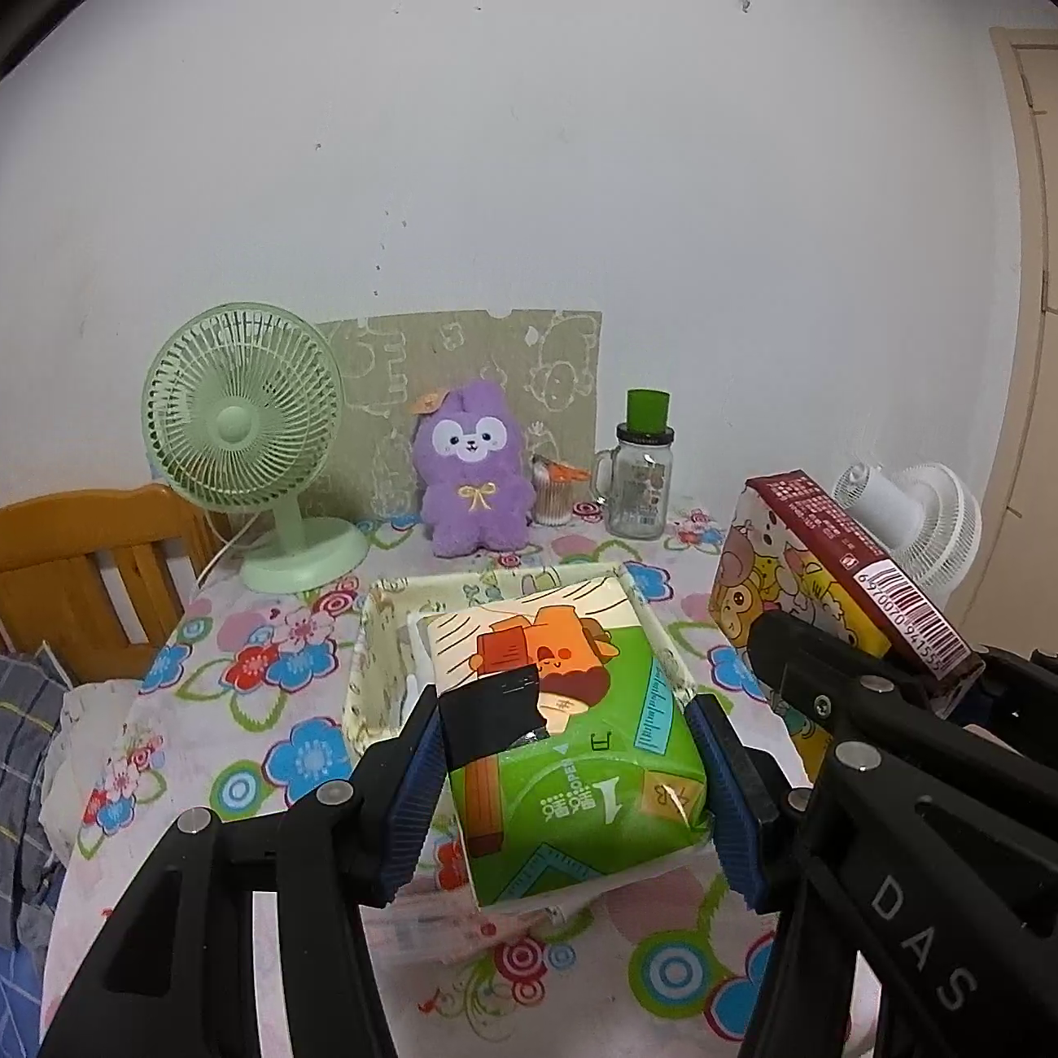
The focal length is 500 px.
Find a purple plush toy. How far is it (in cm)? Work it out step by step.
Pixel: (469, 442)
Endpoints: (421, 476), (522, 462)
Size in the image = √((522 − 421)² + (476 − 462)²) = 102 px
Actual size ≈ 12.5 cm
Depth = focal length × actual size ÷ size in the image = 500 × 12.5 ÷ 102 = 61.3 cm
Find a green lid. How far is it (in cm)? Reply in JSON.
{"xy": [644, 405], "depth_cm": 57.4}
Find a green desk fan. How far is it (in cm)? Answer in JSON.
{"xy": [242, 398], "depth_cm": 36.8}
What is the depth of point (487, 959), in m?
0.211
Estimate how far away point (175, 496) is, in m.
0.549
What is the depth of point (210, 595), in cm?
50.1
